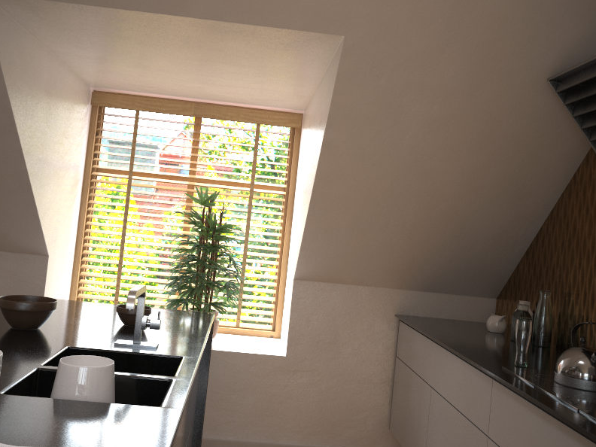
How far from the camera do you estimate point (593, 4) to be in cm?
257

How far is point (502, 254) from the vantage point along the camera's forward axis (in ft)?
12.5

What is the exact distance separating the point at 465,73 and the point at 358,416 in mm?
2214

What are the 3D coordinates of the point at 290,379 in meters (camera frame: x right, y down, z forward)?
(-0.05, 0.93, 4.04)

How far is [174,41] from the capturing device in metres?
3.05

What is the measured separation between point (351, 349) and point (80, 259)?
194 centimetres

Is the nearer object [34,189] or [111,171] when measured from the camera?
[34,189]

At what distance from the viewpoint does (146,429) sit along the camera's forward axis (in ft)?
4.86

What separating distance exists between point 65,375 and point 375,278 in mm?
2545

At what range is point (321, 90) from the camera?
345 centimetres

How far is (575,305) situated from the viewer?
3.17m

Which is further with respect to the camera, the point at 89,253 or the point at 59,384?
the point at 89,253

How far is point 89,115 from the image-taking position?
14.7 feet

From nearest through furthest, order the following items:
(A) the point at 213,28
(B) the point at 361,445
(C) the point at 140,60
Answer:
(A) the point at 213,28
(C) the point at 140,60
(B) the point at 361,445

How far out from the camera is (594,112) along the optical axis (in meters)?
2.85

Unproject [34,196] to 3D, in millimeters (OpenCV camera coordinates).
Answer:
(-1402, -146, 3526)

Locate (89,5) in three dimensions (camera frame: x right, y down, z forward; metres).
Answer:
(-0.83, -0.87, 2.63)

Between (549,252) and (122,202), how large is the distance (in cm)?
279

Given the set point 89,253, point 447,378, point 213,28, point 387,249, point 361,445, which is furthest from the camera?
point 89,253

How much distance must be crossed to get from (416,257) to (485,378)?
4.24 ft

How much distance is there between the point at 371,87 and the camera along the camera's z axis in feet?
9.53

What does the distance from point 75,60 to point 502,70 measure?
2.28 metres

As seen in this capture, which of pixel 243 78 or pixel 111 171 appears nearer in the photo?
pixel 243 78
